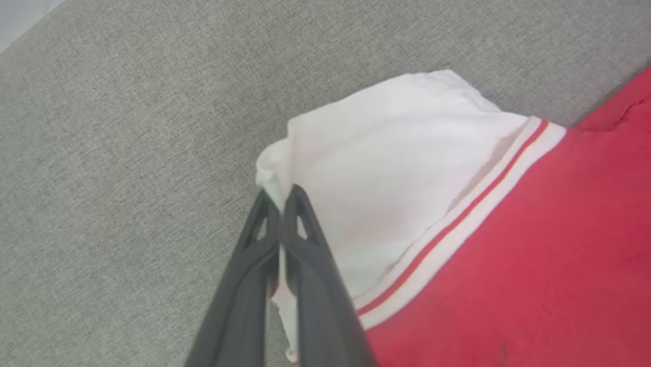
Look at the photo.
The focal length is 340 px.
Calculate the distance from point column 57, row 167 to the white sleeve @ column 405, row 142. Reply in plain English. I get 19.0 centimeters.
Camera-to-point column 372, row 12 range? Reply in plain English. Maybe 17.6 centimeters.
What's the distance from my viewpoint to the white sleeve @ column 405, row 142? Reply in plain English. I'd estimate 16.7 centimeters.
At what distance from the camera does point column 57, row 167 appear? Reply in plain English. Its depth is about 17.2 centimeters.
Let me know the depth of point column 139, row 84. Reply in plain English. Point column 139, row 84 sits about 17.4 centimeters away.
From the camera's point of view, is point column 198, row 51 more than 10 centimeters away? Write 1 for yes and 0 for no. 1
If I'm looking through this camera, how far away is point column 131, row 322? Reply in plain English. 17.1 centimeters.
